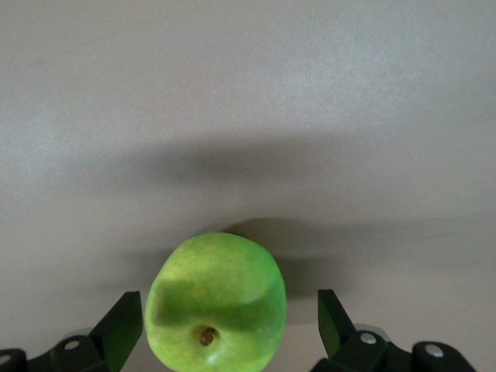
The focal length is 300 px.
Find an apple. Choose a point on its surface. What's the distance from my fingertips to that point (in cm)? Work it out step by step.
Where the fingertips would meet: pixel (230, 296), depth ≈ 16.4 cm
Apple: pixel (215, 308), depth ≈ 15.0 cm
Ahead = object depth − fingertip depth = 15.0 − 16.4 = -1.4 cm
Right of the fingertips ≈ -0.6 cm
Down from the fingertips ≈ 0.1 cm
Total distance = √(ahead² + right² + down²) = √((-1.4)² + (-0.6)² + 0.1²) = 1.5 cm
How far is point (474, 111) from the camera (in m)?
0.168
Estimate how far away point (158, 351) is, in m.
0.160
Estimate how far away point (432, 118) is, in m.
0.171
